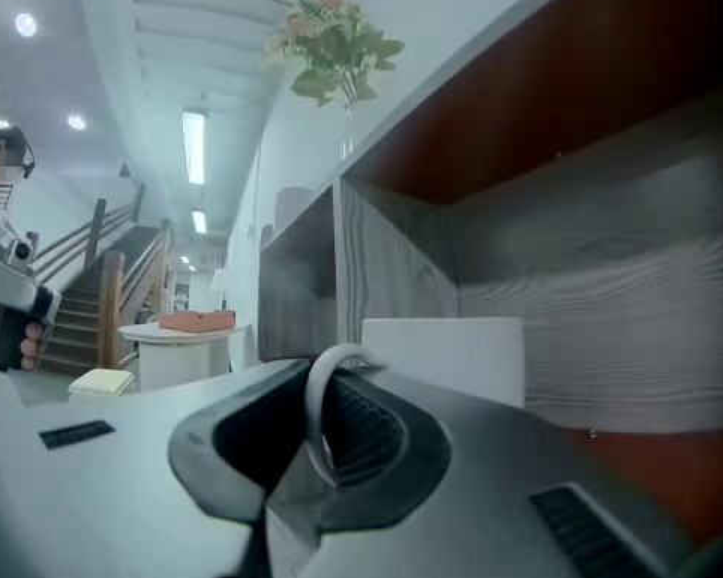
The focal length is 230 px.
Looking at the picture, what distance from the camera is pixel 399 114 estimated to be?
0.104m

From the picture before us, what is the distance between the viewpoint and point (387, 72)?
10.33 inches

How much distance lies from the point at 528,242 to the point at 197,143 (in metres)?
2.636

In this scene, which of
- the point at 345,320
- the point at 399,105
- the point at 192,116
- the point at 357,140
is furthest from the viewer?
the point at 192,116

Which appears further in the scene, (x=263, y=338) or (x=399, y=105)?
(x=263, y=338)

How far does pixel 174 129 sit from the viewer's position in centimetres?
168.5

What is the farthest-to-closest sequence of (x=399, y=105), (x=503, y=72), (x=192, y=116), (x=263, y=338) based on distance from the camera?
(x=192, y=116) > (x=263, y=338) > (x=399, y=105) > (x=503, y=72)

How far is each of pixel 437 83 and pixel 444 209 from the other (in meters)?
0.168

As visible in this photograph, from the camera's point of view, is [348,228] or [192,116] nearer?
[348,228]

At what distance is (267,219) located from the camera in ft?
3.380

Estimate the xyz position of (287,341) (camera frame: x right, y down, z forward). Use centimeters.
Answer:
(-14.6, 10.9, 44.1)

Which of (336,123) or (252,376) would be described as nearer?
(252,376)

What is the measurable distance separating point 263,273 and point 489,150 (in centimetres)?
40.7

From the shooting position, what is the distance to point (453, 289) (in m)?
0.235

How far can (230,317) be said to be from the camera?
3.053ft

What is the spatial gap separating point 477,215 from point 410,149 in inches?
4.70

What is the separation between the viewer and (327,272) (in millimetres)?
440

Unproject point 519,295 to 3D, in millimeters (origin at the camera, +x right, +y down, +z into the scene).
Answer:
(139, 9, 187)

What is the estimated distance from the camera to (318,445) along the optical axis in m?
0.098

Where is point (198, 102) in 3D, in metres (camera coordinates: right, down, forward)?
(-1.615, -1.871, 1.440)

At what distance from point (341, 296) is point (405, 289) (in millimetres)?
61

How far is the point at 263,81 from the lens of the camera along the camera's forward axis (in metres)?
1.405

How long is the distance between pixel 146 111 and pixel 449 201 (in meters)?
3.199
